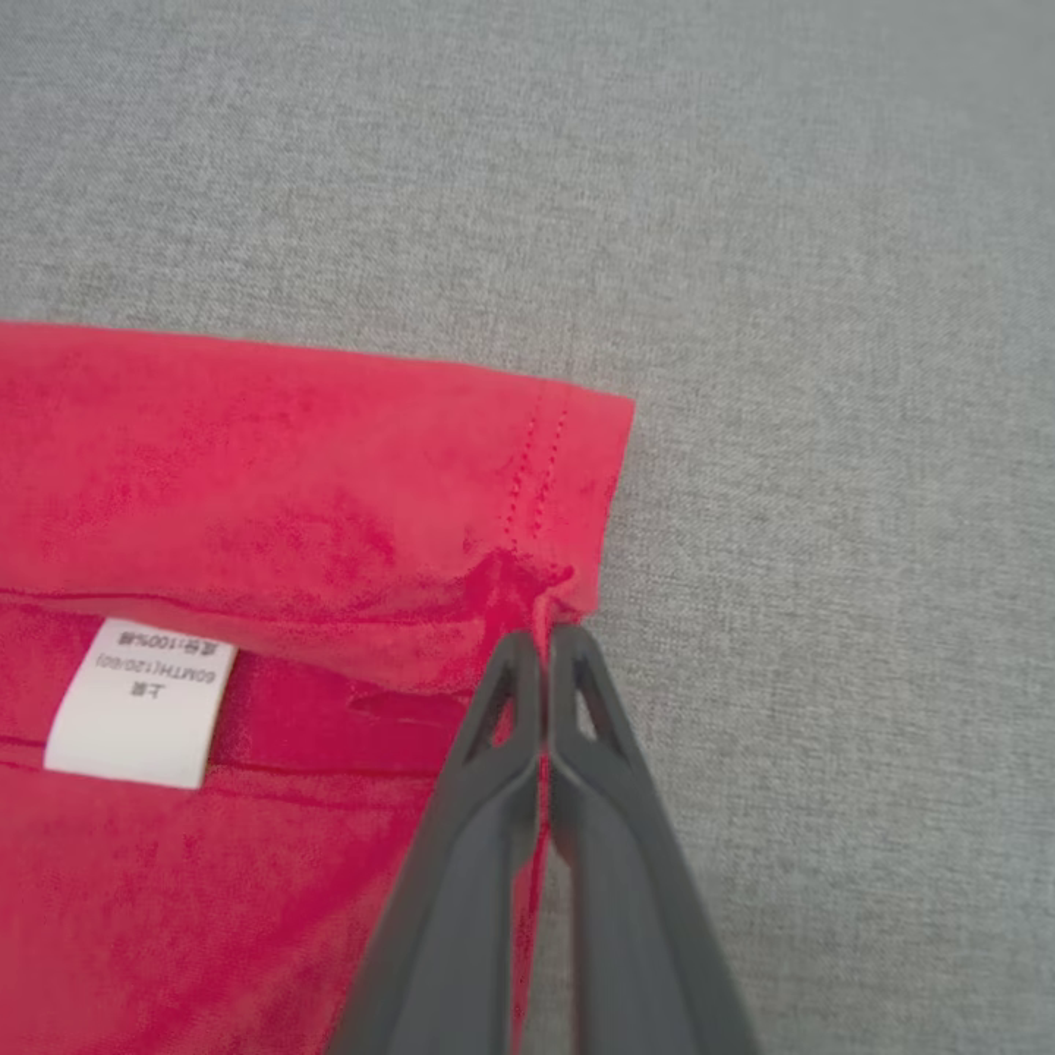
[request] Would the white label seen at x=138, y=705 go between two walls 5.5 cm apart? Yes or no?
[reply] Yes.
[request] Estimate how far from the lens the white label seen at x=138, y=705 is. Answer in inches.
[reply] Around 4.7 in.
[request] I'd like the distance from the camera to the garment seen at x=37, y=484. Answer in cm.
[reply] Around 12.4 cm.
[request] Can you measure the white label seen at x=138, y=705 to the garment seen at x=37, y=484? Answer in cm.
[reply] Around 4.2 cm.
